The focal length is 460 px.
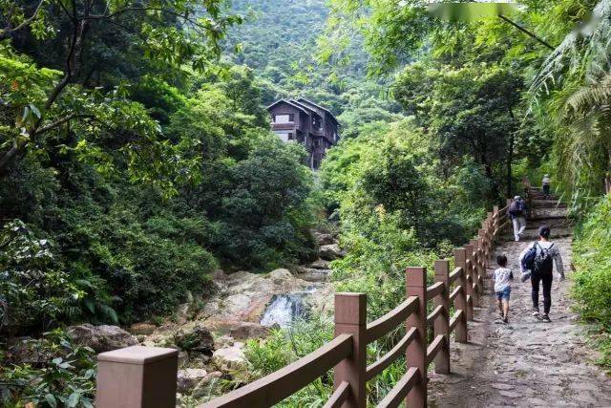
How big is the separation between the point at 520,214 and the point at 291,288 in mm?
9085

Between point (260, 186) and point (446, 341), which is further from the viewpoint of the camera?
point (260, 186)

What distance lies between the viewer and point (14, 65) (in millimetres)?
6336

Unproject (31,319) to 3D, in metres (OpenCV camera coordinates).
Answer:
(-6.53, 2.76, 11.03)

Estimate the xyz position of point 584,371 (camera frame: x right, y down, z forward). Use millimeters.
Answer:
(3391, 2029, 5609)

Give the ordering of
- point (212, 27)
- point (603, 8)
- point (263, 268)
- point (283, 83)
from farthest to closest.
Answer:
1. point (283, 83)
2. point (263, 268)
3. point (212, 27)
4. point (603, 8)

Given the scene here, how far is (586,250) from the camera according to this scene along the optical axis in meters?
12.0

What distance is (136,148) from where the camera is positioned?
536cm

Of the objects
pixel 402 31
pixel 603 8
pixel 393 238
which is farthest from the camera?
pixel 393 238

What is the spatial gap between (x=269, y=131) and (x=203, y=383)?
23.1m

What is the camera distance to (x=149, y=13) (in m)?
6.09

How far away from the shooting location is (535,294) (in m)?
8.23

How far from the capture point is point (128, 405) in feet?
3.47

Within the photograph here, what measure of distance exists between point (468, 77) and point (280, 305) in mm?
12180

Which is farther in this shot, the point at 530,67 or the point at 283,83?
the point at 283,83

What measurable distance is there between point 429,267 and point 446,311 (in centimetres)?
412

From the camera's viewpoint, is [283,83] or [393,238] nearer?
[393,238]

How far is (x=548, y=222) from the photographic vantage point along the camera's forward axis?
19391 mm

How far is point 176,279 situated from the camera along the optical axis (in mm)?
17078

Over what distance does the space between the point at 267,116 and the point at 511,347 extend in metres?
27.1

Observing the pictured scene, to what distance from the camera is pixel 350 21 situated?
752cm

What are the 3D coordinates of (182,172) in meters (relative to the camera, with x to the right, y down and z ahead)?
(-1.44, -0.37, 5.43)

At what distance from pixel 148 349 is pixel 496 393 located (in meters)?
4.77
